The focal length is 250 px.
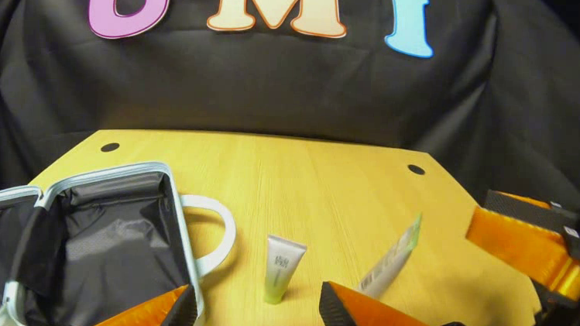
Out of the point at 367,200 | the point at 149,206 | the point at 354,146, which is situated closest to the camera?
the point at 149,206

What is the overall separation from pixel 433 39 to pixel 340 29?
284 mm

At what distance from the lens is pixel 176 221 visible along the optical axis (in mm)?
286

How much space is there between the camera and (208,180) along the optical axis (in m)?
0.485

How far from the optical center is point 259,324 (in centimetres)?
22.8

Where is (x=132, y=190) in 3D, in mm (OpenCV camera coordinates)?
(-264, 47, 353)

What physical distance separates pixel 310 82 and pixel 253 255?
0.497 metres

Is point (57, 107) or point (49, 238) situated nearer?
point (49, 238)

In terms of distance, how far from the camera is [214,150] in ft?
2.000

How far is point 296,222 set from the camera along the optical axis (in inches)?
16.08

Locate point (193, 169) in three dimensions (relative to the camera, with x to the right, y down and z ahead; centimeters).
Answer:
(-20.9, 1.5, 51.2)

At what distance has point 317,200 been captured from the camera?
0.475 meters

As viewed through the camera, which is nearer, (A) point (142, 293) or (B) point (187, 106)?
(A) point (142, 293)

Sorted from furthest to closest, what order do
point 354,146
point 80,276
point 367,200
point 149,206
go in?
point 354,146, point 367,200, point 149,206, point 80,276

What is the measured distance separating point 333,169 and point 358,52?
13.95 inches

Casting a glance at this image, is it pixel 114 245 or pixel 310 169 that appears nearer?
pixel 114 245

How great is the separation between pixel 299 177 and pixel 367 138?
0.310m

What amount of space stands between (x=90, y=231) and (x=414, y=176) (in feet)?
2.488

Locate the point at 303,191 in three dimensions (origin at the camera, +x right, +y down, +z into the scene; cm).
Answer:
(2.9, 6.5, 49.6)

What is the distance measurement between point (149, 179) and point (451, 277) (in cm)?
56.6

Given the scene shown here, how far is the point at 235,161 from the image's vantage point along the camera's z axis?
22.42 inches

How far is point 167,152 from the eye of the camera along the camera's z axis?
1.861 ft

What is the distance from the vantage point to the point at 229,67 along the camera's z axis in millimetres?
583
